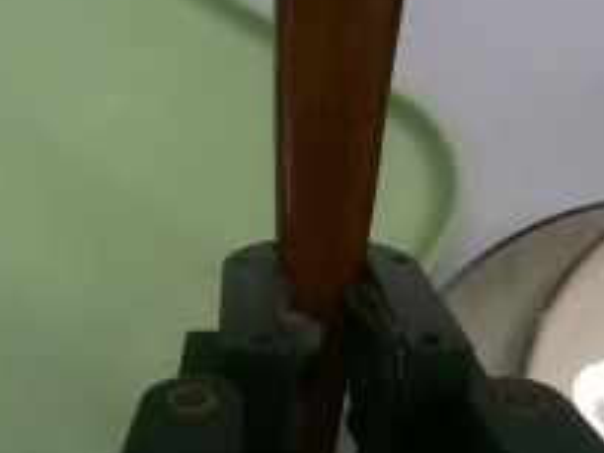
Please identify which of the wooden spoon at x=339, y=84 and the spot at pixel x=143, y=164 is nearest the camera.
the wooden spoon at x=339, y=84
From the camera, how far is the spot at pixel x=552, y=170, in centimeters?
22.6 cm
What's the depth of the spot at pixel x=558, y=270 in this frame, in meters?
0.198 m
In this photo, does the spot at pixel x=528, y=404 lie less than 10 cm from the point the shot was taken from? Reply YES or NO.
YES
